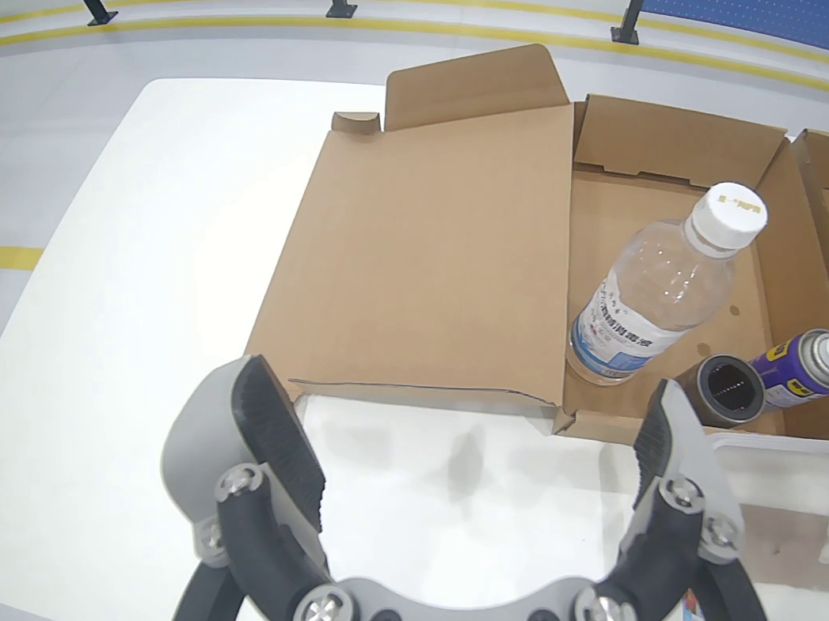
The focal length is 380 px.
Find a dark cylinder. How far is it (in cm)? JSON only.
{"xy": [723, 388], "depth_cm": 27.2}
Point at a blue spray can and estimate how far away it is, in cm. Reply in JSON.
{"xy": [818, 362], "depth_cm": 23.3}
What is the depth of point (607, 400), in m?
0.322
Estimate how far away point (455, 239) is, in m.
0.332
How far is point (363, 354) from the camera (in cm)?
30.9
